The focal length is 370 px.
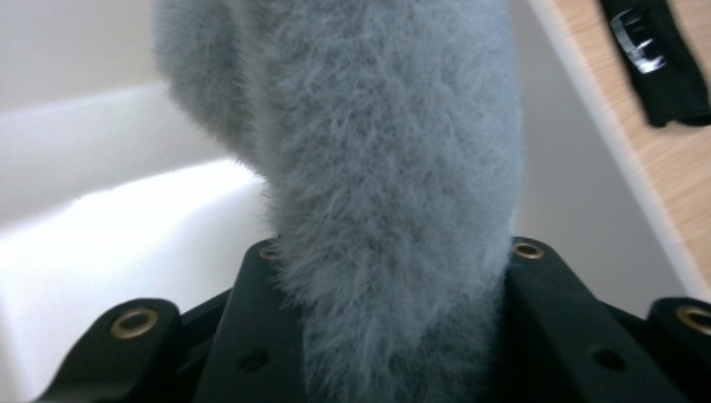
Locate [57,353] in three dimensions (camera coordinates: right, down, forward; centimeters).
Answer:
(-13.6, 6.9, 16.5)

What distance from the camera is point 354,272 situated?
6.2cm

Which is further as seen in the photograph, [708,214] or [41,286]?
[708,214]

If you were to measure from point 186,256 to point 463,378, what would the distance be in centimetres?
16.7

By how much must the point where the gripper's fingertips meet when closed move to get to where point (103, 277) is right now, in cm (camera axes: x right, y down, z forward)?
(-13.4, 3.5, 6.5)

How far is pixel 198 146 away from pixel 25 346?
0.12 metres

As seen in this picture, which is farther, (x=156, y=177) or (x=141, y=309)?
(x=156, y=177)

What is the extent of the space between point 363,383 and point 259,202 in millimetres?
161

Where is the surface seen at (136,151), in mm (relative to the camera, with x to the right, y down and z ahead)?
(-119, -27, 197)

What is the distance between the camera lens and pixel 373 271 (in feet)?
0.20

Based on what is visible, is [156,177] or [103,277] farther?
[156,177]

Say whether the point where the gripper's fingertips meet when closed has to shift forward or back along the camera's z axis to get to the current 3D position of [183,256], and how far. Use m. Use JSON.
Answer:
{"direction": "forward", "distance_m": 0.080}

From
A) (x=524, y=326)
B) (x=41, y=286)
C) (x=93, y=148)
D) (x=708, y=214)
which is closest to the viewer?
(x=524, y=326)

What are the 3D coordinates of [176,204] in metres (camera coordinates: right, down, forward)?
(-0.097, 0.001, 0.197)

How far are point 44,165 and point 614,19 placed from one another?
0.47 m

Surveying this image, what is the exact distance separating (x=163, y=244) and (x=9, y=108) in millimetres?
101

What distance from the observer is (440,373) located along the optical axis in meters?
0.07

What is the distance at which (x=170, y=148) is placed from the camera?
7.99 inches

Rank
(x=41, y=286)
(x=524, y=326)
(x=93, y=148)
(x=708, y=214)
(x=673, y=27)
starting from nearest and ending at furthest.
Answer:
1. (x=524, y=326)
2. (x=41, y=286)
3. (x=93, y=148)
4. (x=708, y=214)
5. (x=673, y=27)

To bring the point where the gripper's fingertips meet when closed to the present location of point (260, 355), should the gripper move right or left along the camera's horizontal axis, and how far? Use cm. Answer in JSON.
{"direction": "left", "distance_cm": 2.4}

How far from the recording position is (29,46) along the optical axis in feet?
0.62

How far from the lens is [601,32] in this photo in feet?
1.14

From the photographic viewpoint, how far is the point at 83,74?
196 millimetres

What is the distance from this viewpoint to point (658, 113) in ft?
1.07

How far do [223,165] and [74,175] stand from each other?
7.3 cm

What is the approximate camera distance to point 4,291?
0.16 m

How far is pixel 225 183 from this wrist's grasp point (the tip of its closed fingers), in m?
0.13
